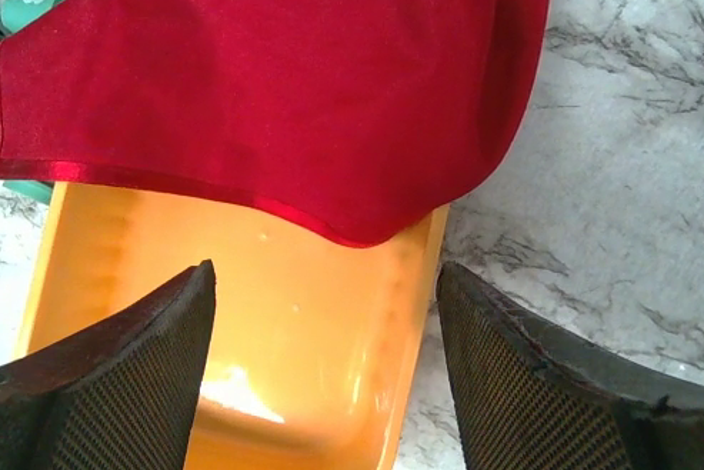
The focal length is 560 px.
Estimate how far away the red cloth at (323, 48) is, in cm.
25.9
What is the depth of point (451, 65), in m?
0.229
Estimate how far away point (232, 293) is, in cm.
29.5
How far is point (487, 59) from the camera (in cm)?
22.6
